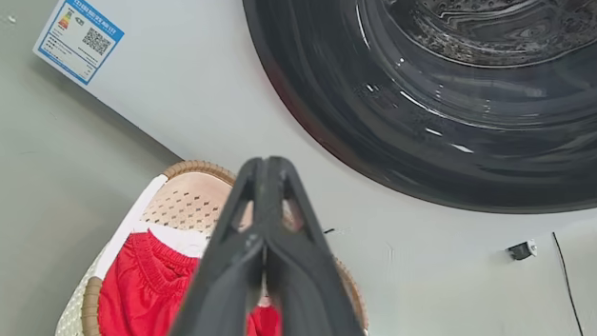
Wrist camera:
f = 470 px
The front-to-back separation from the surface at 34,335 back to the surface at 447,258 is 23 cm.
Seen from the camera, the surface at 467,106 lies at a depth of 49 cm.
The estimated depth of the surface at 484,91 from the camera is 49 cm.
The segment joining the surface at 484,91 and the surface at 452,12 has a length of 9 cm.
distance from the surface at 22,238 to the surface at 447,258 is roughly 54 cm
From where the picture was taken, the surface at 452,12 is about 46 cm away.
